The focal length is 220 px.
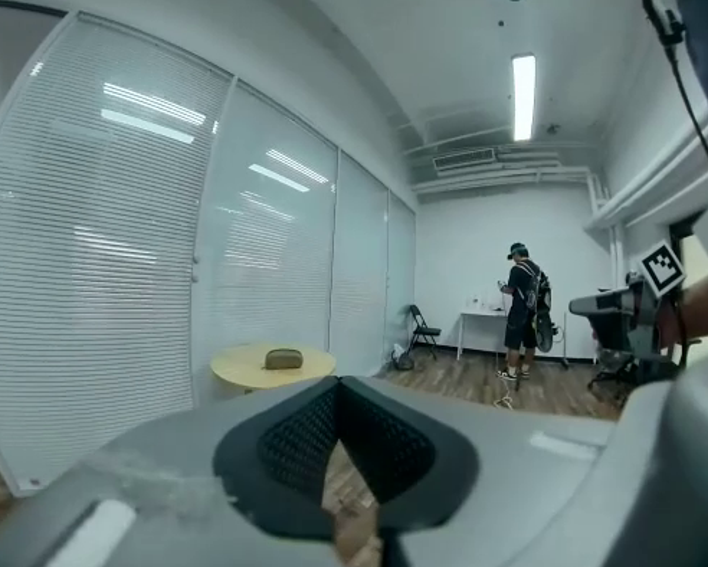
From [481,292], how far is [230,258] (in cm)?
345.6

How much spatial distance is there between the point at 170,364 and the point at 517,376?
10.974ft

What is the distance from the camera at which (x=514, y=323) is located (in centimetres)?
233.4

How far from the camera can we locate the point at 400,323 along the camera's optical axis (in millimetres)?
3208

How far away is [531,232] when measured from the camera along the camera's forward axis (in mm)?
2826

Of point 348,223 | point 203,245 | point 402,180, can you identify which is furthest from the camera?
point 402,180

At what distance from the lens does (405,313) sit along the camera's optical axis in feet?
10.962

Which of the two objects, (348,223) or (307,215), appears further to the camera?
(348,223)

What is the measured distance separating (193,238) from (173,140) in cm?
54.2

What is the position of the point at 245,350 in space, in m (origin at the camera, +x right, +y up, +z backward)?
(-0.601, -0.387, -1.115)

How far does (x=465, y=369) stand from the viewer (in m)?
2.708

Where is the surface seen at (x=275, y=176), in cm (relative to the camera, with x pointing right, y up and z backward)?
(-52.8, 73.3, -131.7)

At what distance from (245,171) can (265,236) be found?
1.416 feet

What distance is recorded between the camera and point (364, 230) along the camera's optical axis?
2.267 m

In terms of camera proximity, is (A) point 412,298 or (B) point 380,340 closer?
(B) point 380,340

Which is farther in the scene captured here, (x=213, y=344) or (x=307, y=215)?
(x=307, y=215)

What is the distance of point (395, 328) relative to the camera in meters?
3.054

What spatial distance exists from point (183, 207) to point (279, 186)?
67.6 centimetres

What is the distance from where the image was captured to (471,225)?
3.292m

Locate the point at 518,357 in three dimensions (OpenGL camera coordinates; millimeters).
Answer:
(2049, -940, -2358)

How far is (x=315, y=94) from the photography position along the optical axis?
151.8 centimetres

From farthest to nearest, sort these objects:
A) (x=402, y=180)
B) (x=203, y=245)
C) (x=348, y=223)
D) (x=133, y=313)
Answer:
(x=402, y=180)
(x=348, y=223)
(x=203, y=245)
(x=133, y=313)

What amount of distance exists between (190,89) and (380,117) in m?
2.517
